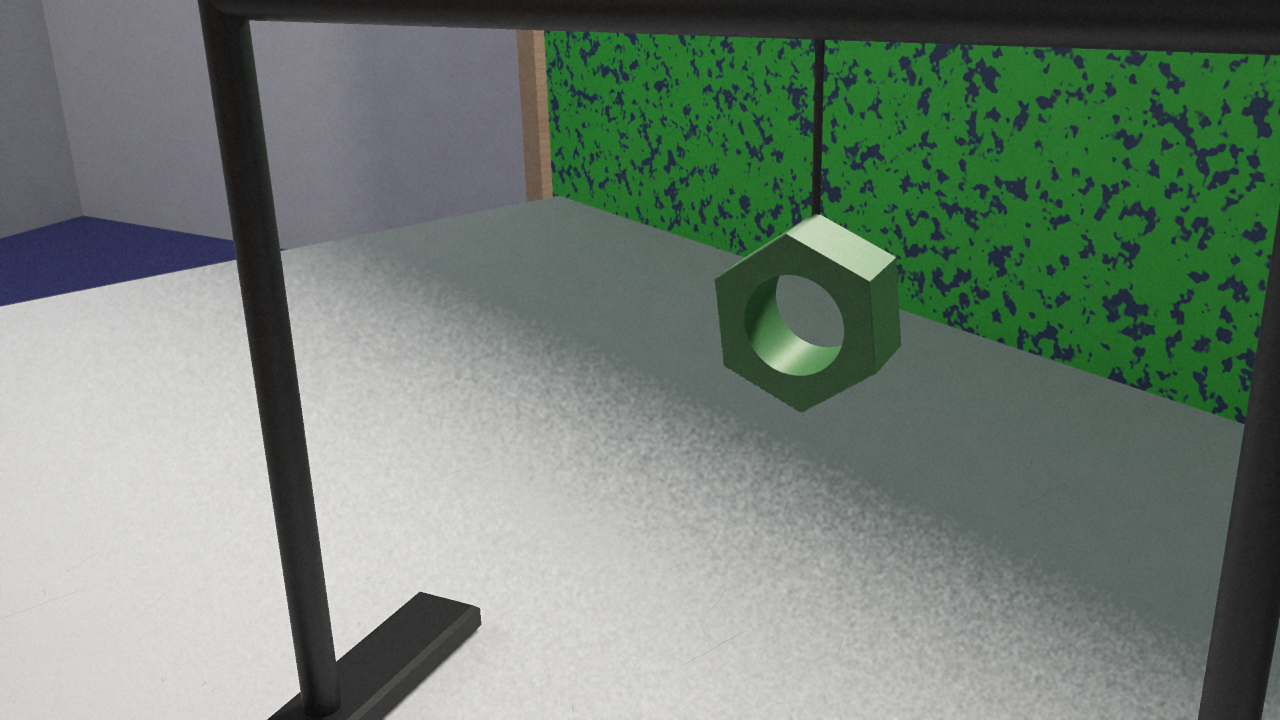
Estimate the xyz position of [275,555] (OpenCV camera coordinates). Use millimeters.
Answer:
(-166, 89, 582)

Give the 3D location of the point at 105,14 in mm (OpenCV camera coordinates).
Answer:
(-1599, -1034, 3818)

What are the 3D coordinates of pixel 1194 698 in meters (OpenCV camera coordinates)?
(0.202, 0.124, 0.466)

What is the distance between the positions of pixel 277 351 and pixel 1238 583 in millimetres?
278

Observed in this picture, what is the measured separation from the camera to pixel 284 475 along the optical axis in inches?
16.35

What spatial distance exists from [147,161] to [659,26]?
397.9 cm

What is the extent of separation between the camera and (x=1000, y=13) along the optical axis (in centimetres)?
26.8

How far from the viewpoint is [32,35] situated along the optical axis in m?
3.937

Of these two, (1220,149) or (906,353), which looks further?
(906,353)

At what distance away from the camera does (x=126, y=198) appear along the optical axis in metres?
4.052

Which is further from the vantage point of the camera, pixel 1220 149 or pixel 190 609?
pixel 1220 149

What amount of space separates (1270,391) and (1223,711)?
0.081 m

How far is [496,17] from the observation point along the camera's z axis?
1.059 ft

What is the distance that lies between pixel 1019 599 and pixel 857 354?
27.9 cm

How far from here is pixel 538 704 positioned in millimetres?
473

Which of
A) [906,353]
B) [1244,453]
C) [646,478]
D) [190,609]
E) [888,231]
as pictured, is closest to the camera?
[1244,453]

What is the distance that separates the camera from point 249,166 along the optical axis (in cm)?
37.9

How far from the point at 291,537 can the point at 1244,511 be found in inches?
11.33

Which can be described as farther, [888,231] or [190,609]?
[888,231]

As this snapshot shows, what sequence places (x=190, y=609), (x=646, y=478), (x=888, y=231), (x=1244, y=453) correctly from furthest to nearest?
(x=888, y=231) → (x=646, y=478) → (x=190, y=609) → (x=1244, y=453)

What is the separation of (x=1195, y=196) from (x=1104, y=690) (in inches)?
12.45

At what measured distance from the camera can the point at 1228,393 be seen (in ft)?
2.254

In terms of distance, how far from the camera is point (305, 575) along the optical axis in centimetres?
43.0
